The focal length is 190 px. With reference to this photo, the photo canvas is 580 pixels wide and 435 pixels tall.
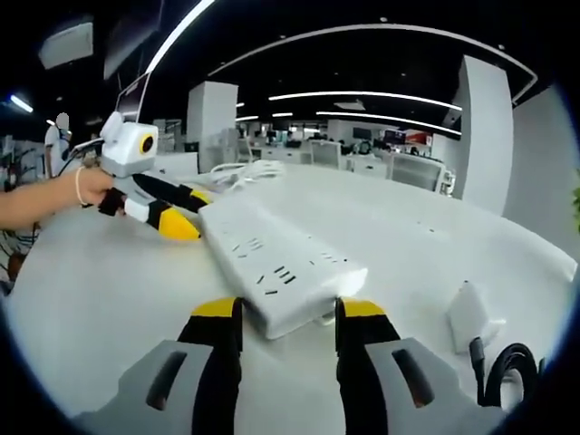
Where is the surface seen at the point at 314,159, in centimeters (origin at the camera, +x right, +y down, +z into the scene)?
(34.6, -75.2, 246.0)

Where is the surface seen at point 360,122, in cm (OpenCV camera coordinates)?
(191.9, -252.2, 447.1)

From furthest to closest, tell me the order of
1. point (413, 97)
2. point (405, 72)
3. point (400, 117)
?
point (400, 117) → point (413, 97) → point (405, 72)

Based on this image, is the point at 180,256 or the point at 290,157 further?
the point at 290,157

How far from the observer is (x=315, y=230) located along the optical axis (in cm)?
27.0

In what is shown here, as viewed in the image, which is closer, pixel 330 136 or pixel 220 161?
pixel 220 161

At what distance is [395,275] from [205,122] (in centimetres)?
454.3

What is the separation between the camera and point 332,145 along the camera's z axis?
223.0 centimetres

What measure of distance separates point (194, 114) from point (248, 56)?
1.867 meters

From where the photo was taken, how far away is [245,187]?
459mm

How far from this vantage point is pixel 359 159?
7.669 ft

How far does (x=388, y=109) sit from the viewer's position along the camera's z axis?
401.4cm

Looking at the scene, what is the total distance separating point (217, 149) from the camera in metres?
3.956

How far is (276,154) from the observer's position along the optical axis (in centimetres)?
290.8

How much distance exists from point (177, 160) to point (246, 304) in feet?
6.807

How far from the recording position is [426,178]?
3.787 ft

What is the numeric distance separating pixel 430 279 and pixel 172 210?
0.304 metres
